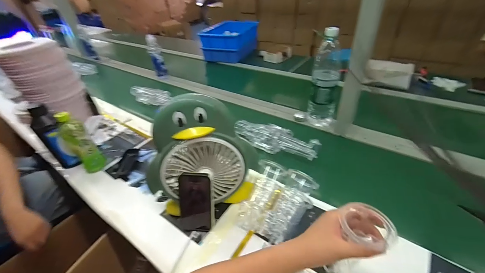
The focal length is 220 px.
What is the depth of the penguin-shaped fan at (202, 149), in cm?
49.9
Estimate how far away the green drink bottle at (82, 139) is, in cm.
66.6
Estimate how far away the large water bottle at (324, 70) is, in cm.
75.0
